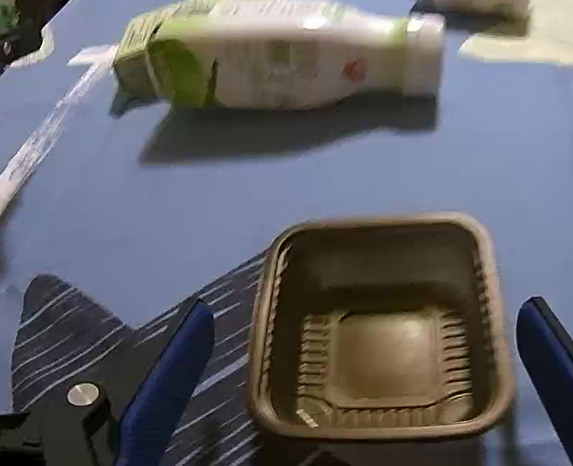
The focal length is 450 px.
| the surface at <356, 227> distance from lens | 5.3 inches |
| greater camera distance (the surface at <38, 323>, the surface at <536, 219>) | The surface at <38, 323> |
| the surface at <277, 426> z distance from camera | 4.2 inches |
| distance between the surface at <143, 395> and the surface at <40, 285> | 6.1 inches |
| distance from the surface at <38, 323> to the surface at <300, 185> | 5.7 inches |
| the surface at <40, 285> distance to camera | 8.0 inches |
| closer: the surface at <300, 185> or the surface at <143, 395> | The surface at <143, 395> |
